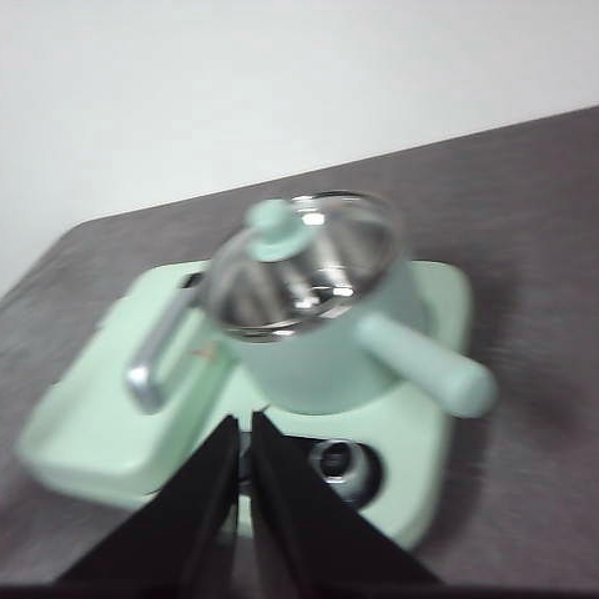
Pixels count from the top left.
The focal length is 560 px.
What forward advance puts the fingertips level with the mint-green knob? Tell me briefly. I'd say 27.7 cm.
How big is the sideways gap from the hand to the mint-green knob, and which way? Tell me briefly. Probably 2.9 cm right.
Estimate the straight-line distance from the gripper tips to the lid. Tell me briefly. Approximately 28.8 cm.
